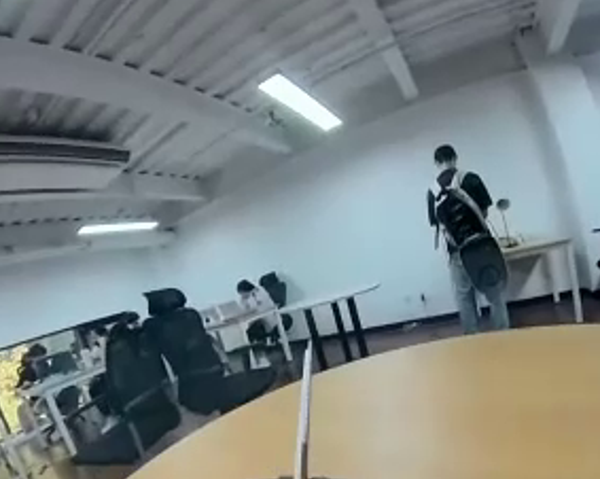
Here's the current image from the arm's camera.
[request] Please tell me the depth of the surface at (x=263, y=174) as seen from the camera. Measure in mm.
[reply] 5081mm
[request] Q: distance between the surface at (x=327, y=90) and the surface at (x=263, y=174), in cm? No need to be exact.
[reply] 163cm
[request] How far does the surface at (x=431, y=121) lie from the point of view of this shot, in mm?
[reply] 3892mm
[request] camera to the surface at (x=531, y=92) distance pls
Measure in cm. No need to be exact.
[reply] 332cm
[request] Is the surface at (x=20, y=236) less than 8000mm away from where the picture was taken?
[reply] yes
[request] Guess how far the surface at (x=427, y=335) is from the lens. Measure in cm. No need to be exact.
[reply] 331cm
